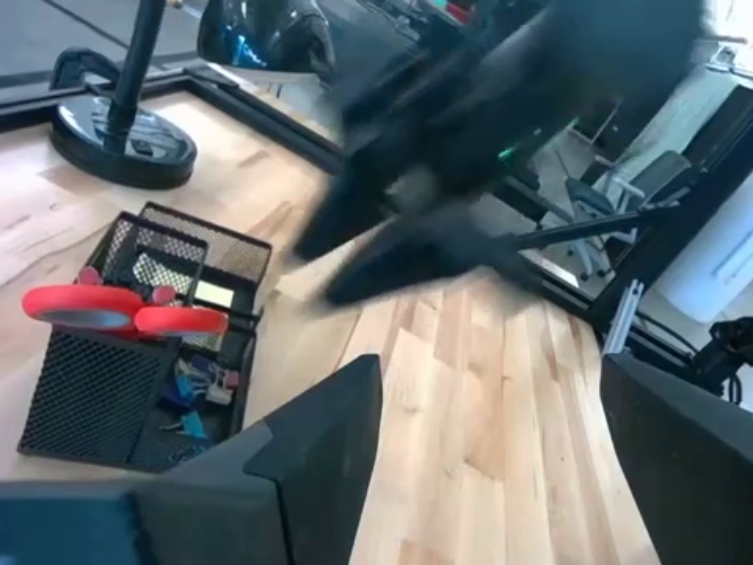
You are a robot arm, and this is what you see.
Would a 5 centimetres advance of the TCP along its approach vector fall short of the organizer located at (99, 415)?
yes
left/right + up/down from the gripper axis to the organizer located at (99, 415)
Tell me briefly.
You'd move 191 millimetres to the left and 96 millimetres down.
